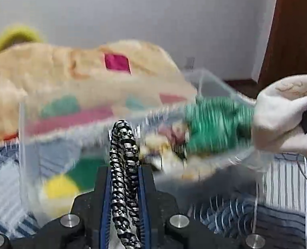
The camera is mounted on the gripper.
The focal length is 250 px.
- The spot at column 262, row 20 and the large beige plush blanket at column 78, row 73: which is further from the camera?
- The spot at column 262, row 20.
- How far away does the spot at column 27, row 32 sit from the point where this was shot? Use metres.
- Approx. 1.265 metres.
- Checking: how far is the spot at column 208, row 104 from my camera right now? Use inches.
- Approx. 10.3 inches.
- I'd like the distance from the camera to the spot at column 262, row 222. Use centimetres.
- Approx. 23.6 centimetres.
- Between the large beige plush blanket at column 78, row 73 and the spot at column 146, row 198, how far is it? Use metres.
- Approx. 0.661 metres.
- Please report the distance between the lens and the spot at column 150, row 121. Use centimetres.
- Approx. 36.7 centimetres.
